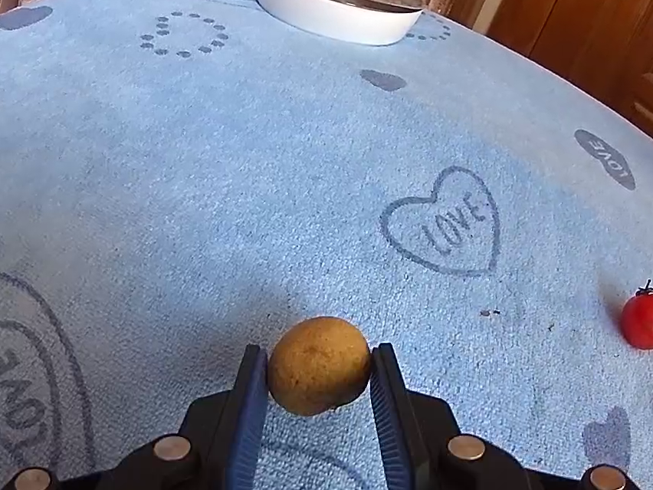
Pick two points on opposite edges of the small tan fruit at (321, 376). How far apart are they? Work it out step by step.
True span ≈ 2.4 cm
Edges: (303, 321), (332, 409)
Span in pixels = sqrt((332 - 303)^2 + (409 - 321)^2) = 93 px
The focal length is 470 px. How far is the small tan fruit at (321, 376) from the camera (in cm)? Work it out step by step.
Distance from the camera = focal length * true span / span in pixels = 470 * 2.4 / 93 = 12.1 cm
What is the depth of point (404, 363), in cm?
15.5
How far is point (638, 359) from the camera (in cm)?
19.1
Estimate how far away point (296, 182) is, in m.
0.20
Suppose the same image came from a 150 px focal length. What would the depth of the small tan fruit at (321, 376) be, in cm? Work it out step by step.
Distance from the camera = focal length * true span / span in pixels = 150 * 2.4 / 93 = 3.9 cm
